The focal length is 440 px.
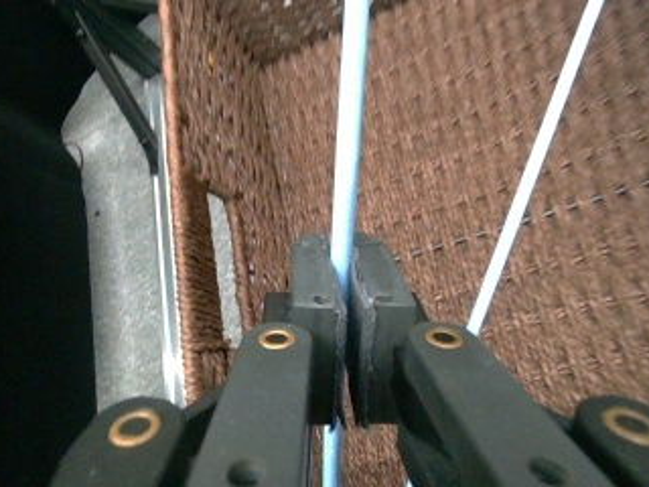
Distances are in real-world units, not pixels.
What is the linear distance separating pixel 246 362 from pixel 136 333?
3.482 feet

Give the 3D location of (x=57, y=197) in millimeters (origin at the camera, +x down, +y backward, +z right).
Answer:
(-112, -1024, -652)

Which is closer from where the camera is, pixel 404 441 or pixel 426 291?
pixel 404 441

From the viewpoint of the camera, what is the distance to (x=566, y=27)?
264 mm

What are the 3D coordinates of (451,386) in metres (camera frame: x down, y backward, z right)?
(0.020, -0.062, 0.017)

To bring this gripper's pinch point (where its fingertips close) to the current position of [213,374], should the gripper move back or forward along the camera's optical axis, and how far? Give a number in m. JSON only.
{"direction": "forward", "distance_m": 0.071}

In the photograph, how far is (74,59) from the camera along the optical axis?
3.658 feet

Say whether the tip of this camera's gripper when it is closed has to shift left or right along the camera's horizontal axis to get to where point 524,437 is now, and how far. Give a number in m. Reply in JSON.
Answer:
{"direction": "right", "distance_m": 0.023}

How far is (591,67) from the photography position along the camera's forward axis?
10.00 inches

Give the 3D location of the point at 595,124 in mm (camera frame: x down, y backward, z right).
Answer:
(-64, -247, 145)

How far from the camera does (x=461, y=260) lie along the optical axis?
0.256 metres

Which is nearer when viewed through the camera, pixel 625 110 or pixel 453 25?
pixel 625 110

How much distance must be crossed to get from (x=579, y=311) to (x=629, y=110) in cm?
11.0

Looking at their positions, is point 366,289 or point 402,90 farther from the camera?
point 402,90

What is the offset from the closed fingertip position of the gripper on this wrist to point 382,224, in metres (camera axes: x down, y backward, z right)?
(-0.019, -0.164, 0.035)

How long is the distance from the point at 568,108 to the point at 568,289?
10.1 cm

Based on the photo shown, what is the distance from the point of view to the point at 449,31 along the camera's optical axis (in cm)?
29.1

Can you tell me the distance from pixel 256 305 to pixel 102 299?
0.992 meters

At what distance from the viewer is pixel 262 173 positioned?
11.35 inches

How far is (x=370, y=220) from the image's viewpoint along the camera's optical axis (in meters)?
0.282

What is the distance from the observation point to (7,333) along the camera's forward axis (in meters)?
0.815

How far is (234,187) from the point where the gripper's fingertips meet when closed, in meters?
0.147

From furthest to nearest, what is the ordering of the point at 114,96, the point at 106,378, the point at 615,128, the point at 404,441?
the point at 114,96 → the point at 106,378 → the point at 615,128 → the point at 404,441

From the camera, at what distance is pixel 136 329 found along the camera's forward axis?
101.7 centimetres

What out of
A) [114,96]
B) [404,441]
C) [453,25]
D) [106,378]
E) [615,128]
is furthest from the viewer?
[114,96]

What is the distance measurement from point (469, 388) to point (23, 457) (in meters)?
1.042
